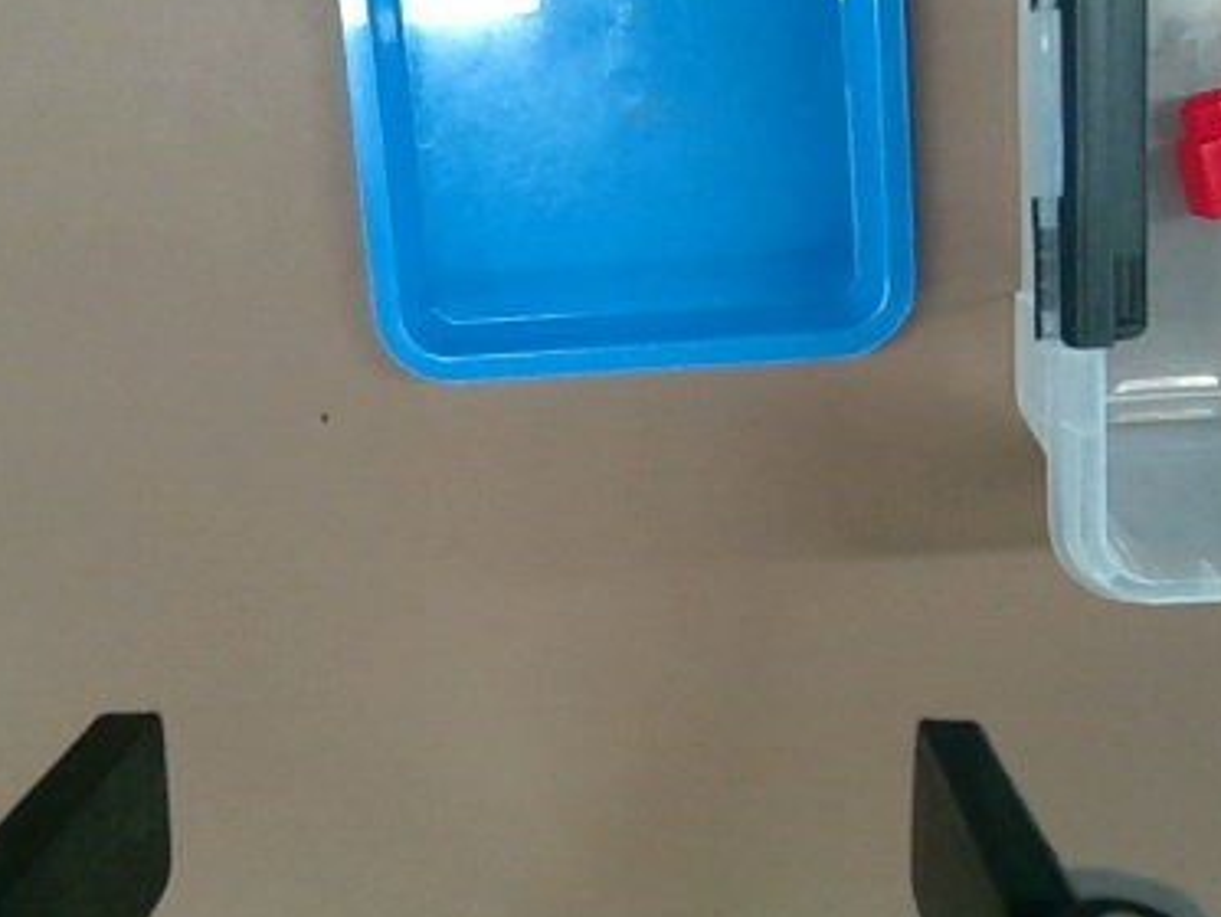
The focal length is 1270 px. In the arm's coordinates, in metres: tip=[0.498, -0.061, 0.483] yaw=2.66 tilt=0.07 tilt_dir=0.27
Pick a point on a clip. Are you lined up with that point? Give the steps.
Clip: pixel (1091, 90)
Going straight down, the gripper lands at: (649, 307)
Error right in the image ≈ 0.164 m
Error up in the image ≈ 0.100 m
Image right, in the arm's axes = (cos(yaw), sin(yaw)) = (cos(2.66), sin(2.66)) = (-0.886, 0.463)
Image up, in the arm's axes = (-sin(yaw), cos(yaw)) = (-0.463, -0.886)
Move = error right · image right + error up · image up = 0.164 · (-0.886, 0.463) + 0.100 · (-0.463, -0.886) = (-0.192, -0.013) m
Goal = tip + move = (0.498, -0.061) + (-0.192, -0.013) = (0.306, -0.074) m
Length of the move = √((-0.192)² + (-0.013)²) = 0.192 m
Lined up (within 0.02 m)? 0.192 ≥ 0.02, so no
